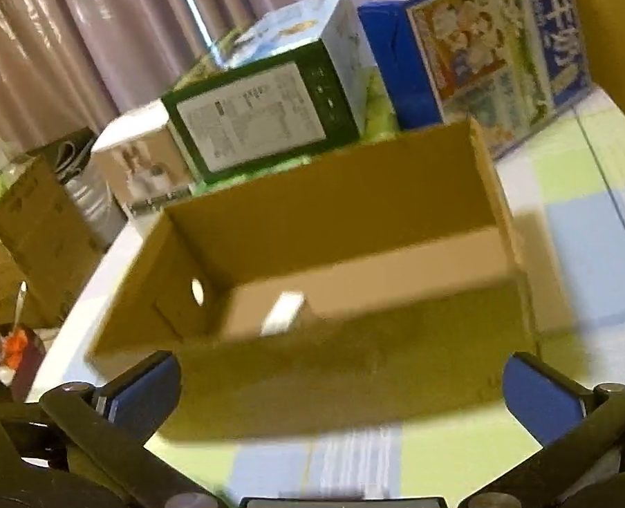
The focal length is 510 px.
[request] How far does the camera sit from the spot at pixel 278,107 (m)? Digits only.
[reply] 0.539
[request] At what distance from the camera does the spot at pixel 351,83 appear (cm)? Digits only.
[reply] 55.7
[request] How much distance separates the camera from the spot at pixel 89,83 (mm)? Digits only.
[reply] 1592
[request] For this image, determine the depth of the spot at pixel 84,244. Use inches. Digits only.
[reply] 60.5
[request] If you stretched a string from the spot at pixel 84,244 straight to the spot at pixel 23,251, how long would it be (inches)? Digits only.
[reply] 12.3
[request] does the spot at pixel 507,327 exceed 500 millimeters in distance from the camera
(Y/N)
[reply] N
